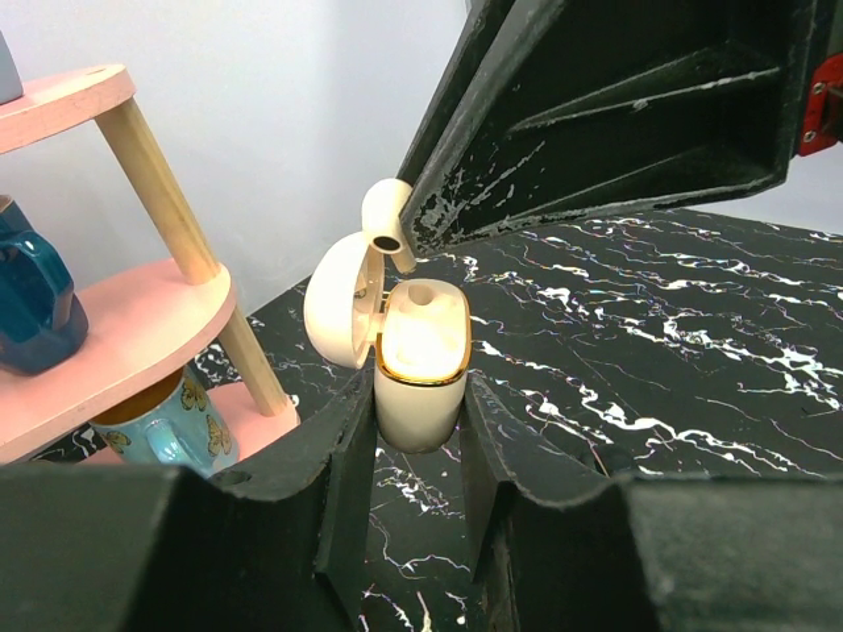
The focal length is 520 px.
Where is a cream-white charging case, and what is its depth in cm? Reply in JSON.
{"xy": [419, 335], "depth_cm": 12.6}
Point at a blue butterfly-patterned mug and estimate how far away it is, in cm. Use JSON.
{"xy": [167, 424], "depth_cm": 39.7}
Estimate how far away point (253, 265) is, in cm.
72.6
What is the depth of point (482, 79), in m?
0.099
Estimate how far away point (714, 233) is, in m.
0.678
